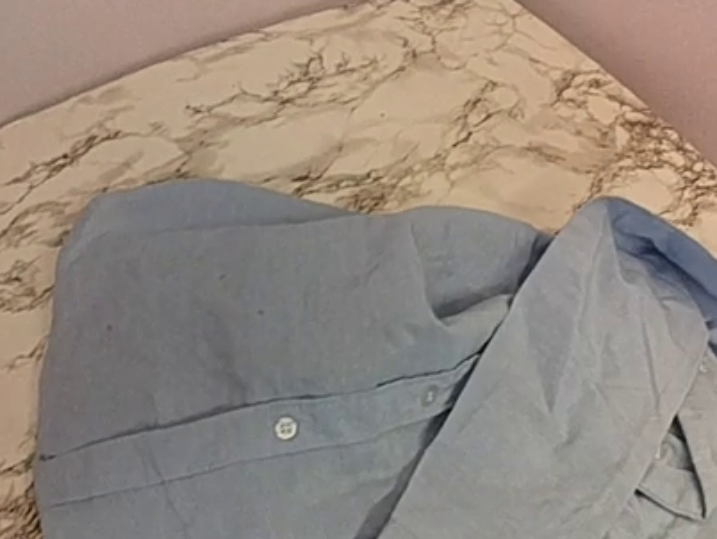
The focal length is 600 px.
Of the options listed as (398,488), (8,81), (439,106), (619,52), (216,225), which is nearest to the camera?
(398,488)

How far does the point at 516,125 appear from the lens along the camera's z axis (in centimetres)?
55.5

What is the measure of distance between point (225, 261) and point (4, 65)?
0.877 ft

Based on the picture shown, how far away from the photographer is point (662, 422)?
0.365m

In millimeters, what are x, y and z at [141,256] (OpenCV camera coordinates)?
(-132, -9, 352)

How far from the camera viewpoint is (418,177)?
487 mm

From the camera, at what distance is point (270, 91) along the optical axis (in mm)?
515

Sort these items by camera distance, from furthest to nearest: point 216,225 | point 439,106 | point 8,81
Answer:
point 439,106 > point 8,81 > point 216,225

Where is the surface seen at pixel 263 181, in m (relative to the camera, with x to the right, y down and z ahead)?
(-0.073, -0.068, 0.454)

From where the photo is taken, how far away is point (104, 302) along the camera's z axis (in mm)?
342

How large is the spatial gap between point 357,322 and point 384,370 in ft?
0.099

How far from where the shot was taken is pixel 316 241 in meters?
0.351

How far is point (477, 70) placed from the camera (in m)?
0.596

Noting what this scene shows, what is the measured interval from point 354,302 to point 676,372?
0.245 m

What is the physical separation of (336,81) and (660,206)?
33.4cm

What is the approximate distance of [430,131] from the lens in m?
0.524

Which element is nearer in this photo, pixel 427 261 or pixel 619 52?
pixel 427 261

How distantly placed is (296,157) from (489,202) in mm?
161

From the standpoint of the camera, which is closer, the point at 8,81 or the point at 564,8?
the point at 8,81

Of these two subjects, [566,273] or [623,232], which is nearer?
[566,273]

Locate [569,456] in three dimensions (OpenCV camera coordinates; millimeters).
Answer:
(131, 114, 344)

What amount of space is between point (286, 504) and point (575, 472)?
0.176 meters

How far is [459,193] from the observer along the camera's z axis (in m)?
0.486
